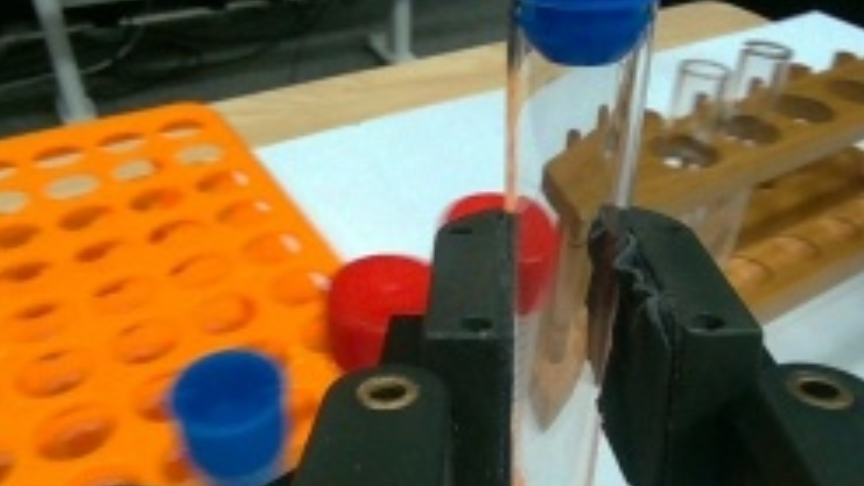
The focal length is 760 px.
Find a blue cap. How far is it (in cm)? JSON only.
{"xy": [225, 393], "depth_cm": 10.7}
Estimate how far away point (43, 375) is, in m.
0.196
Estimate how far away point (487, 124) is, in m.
0.418
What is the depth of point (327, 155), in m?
0.380
